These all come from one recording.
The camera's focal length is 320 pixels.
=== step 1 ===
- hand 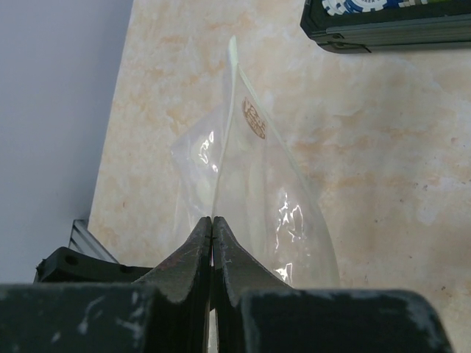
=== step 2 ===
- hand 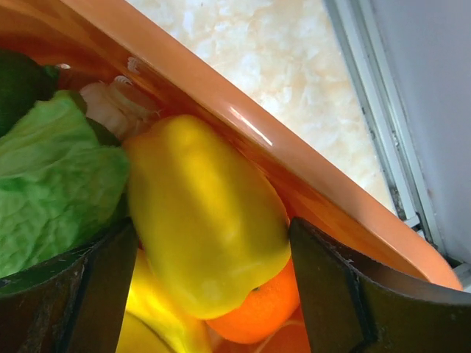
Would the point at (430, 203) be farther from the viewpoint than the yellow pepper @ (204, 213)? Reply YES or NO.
YES
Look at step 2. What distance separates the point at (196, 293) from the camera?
Approximately 5.0 in.
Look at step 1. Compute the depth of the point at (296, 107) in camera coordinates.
Looks like 12.8 in.
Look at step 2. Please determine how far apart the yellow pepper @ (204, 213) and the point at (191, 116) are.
Around 1.8 in, point to point.
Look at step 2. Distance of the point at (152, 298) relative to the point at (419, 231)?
Best guess: 11.2 in.
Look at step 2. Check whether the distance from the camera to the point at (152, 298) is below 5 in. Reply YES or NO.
NO
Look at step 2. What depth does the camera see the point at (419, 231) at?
It's about 13.1 in away.
